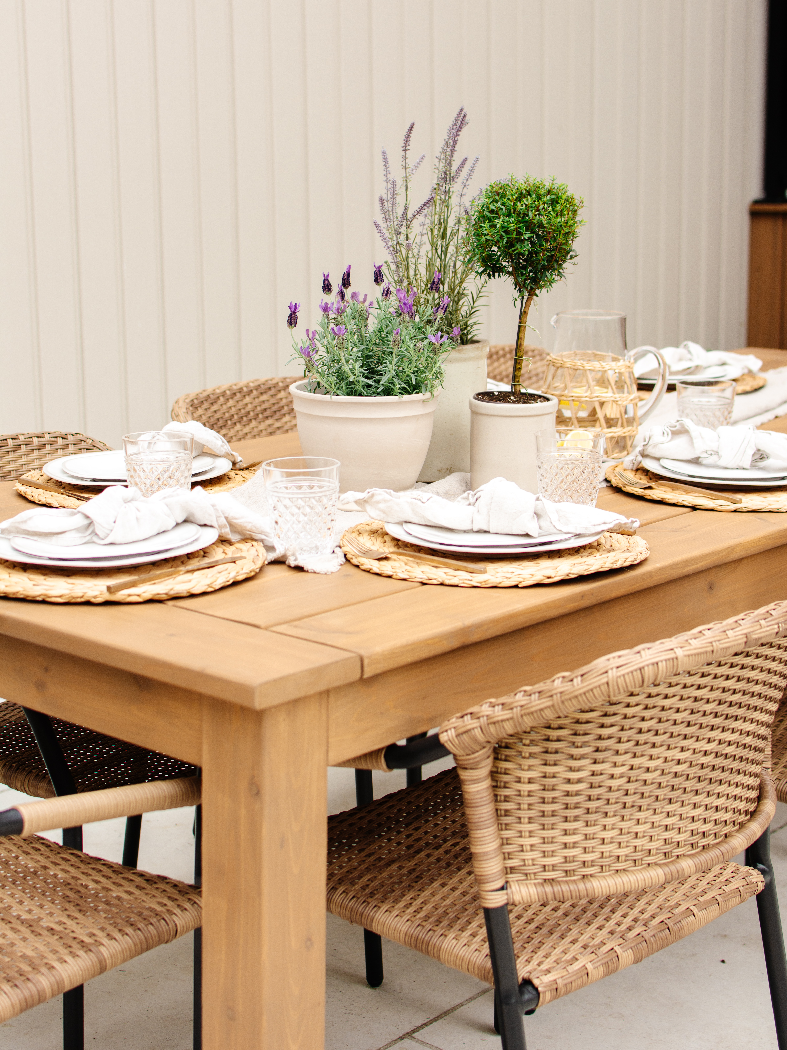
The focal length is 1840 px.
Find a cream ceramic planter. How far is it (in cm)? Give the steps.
Position in the image: (366, 435)
Endpoints: (298, 419), (427, 448)
Apparent size = sqrt((427 - 298)**2 + (448 - 419)**2) = 132 px
Actual size ~ 18.5 cm
Distance from the camera = focal length * actual size / apparent size = 1840 * 18.5 / 132 = 257.9 cm
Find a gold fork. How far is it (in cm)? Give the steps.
Position in the image: (409, 554)
Endpoints: (344, 544), (486, 570)
Apparent size = sqrt((486 - 344)**2 + (570 - 544)**2) = 144 px
Actual size ~ 18.1 cm
Distance from the camera = focal length * actual size / apparent size = 1840 * 18.1 / 144 = 231.3 cm
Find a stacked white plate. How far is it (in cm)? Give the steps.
Position in the image: (484, 541)
Endpoints: (385, 530), (597, 539)
Apparent size = sqrt((597 - 385)**2 + (539 - 530)**2) = 212 px
Actual size ~ 26.4 cm
Distance from the camera = focal length * actual size / apparent size = 1840 * 26.4 / 212 = 229.1 cm
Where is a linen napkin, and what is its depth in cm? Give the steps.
Position in the image: (484, 509)
Endpoints: (341, 497), (637, 522)
Apparent size = sqrt((637 - 341)**2 + (522 - 497)**2) = 297 px
Actual size ~ 37.4 cm
Distance from the camera = focal length * actual size / apparent size = 1840 * 37.4 / 297 = 231.7 cm
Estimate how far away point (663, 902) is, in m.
2.135
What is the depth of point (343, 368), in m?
2.554
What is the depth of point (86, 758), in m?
2.615
